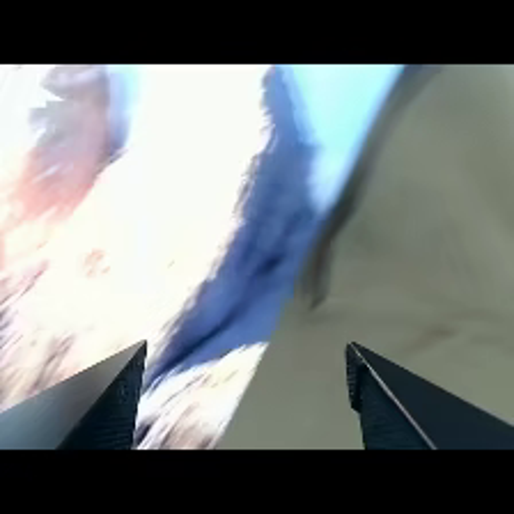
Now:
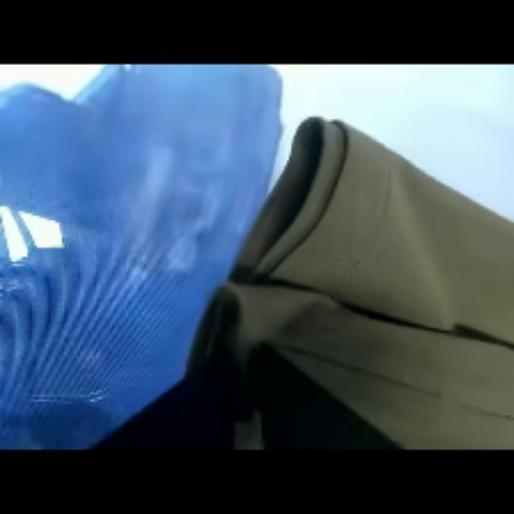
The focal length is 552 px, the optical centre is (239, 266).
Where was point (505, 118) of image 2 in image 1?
out of view
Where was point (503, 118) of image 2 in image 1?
out of view
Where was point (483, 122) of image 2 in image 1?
out of view
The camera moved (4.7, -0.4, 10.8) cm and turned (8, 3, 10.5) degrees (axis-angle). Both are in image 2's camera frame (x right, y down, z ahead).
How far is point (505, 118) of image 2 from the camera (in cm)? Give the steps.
Same point in image 1: out of view, so can't triangulate
Depth by eye ≈ 20.0 cm
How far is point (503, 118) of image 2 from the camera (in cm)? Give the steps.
Same point in image 1: out of view, so can't triangulate
Depth by eye ≈ 20.0 cm
